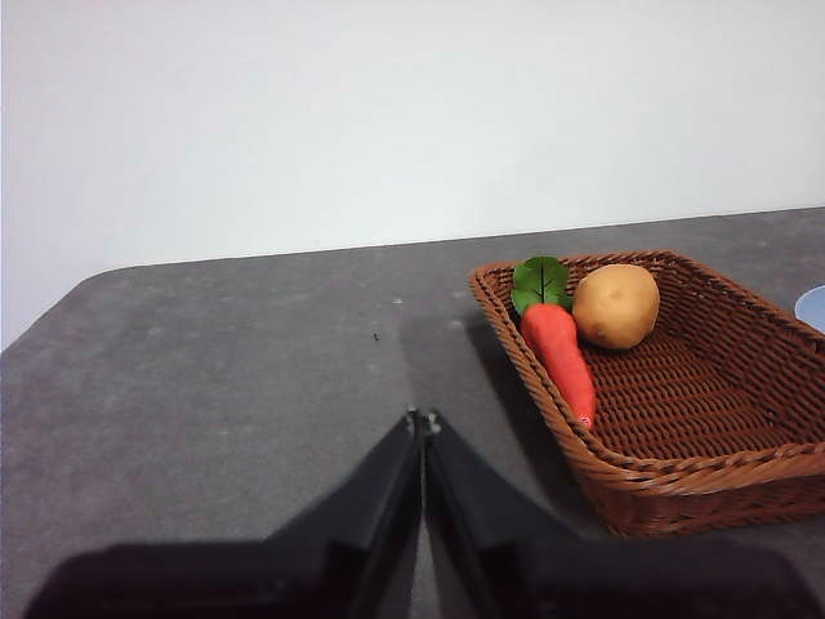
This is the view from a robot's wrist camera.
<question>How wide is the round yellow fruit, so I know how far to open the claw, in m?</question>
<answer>0.06 m</answer>
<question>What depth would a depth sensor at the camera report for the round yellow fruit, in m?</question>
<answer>0.44 m</answer>
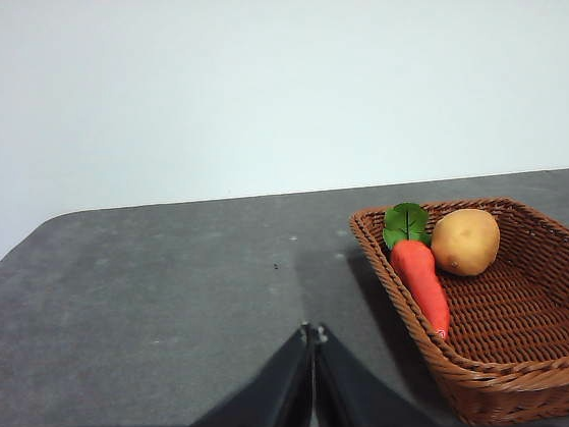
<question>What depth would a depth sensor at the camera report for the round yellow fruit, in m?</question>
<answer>0.44 m</answer>
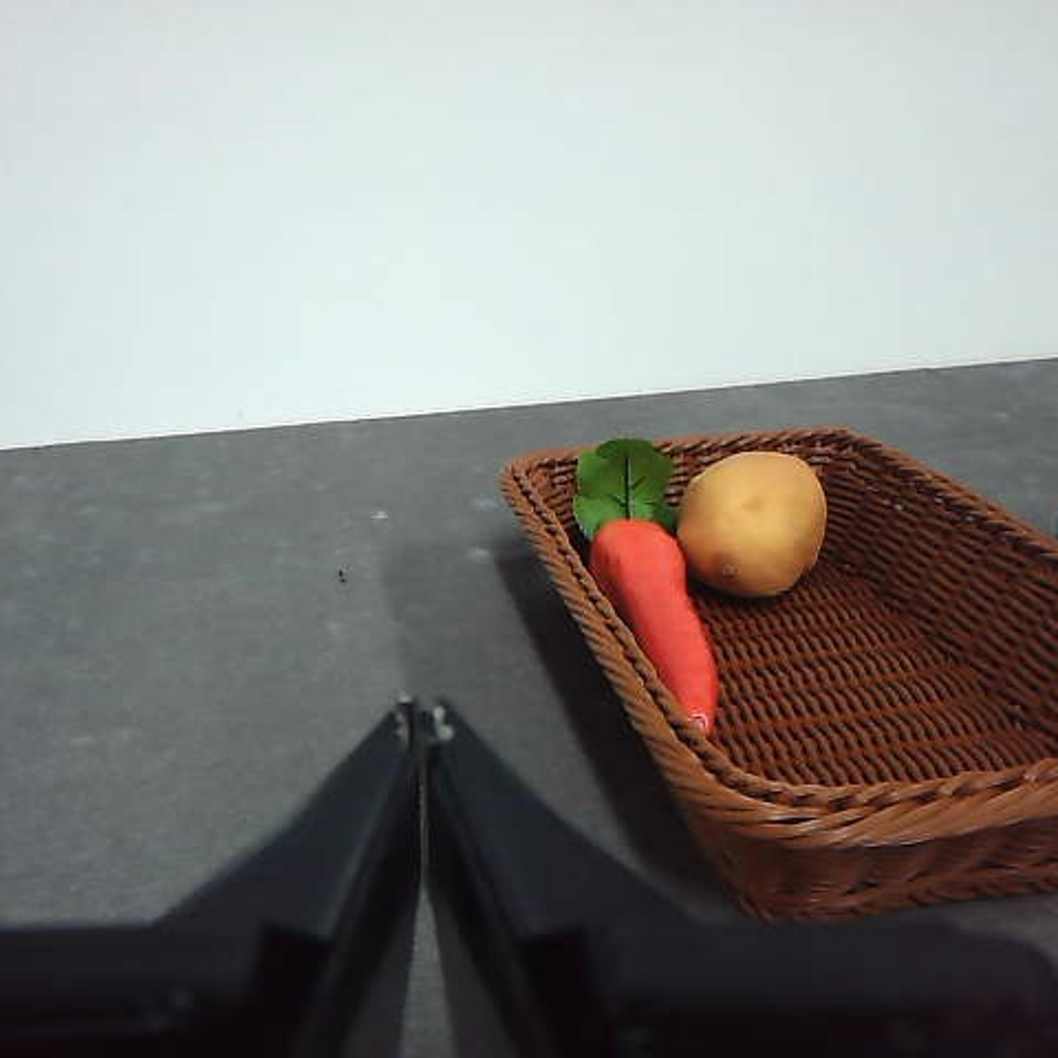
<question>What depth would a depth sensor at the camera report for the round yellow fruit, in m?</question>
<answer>0.44 m</answer>
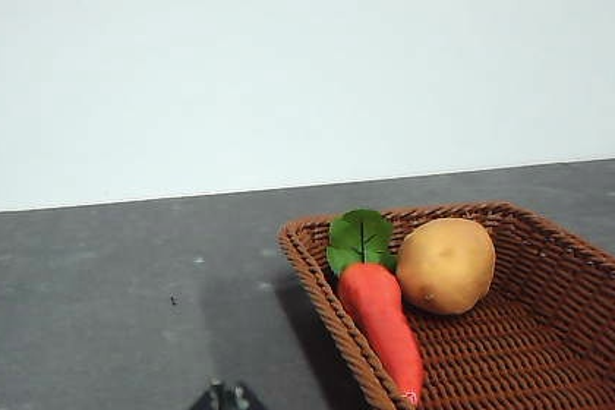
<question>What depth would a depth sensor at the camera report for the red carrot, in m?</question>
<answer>0.43 m</answer>
